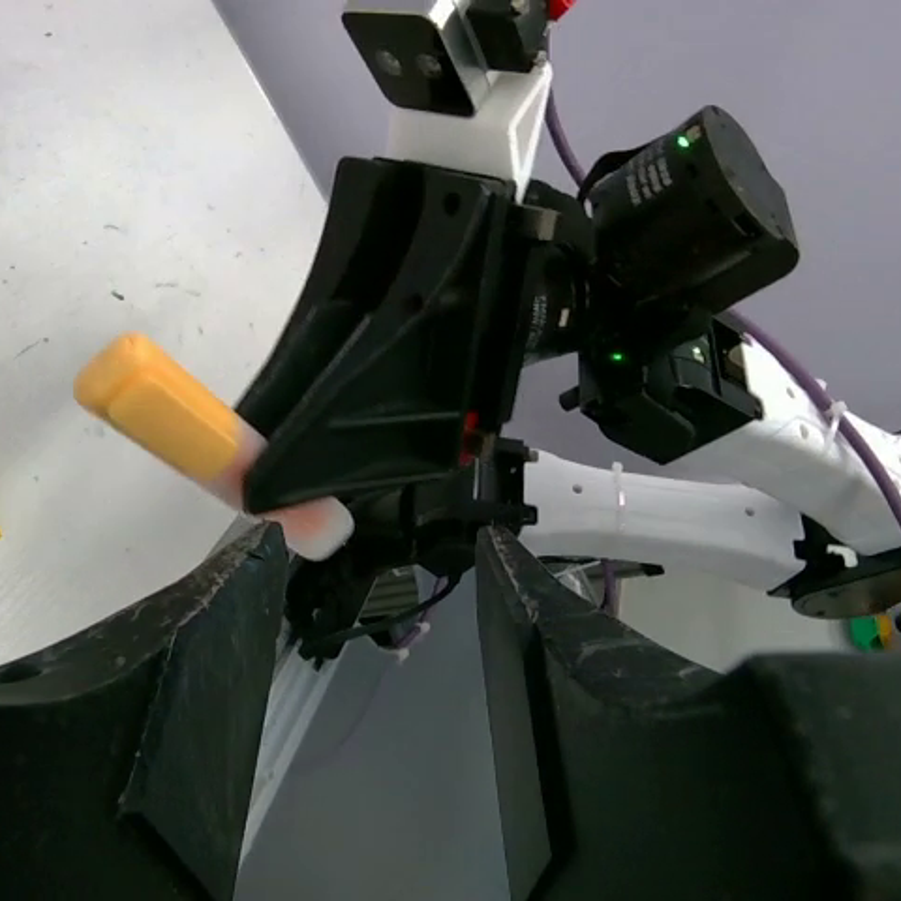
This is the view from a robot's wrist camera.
In this image, the yellow cap near x=132, y=385 sits on the gripper's left.
